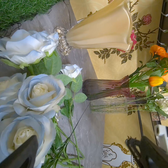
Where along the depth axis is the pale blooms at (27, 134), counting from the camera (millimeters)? 145 millimeters.
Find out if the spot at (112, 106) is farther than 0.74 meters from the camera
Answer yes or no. No.
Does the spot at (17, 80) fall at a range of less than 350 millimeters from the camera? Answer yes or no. Yes.
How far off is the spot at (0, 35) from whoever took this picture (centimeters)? 18.2 centimeters.
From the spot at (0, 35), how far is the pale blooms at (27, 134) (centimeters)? 16.2 centimeters.
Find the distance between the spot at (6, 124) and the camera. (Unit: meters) 0.148 meters.
